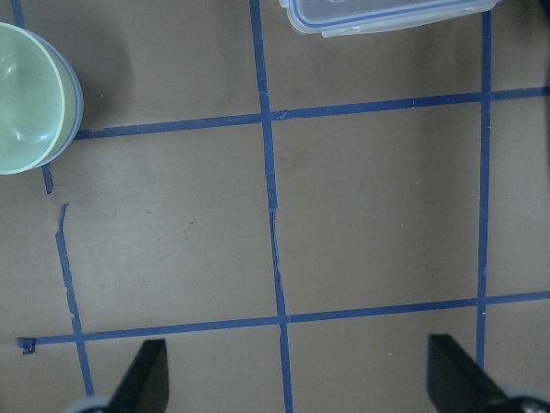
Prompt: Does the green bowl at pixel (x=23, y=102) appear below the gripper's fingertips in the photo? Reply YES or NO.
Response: NO

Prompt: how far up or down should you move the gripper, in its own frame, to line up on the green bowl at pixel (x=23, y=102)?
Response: 11.9 cm up

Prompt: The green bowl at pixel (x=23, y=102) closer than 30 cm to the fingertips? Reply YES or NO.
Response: NO

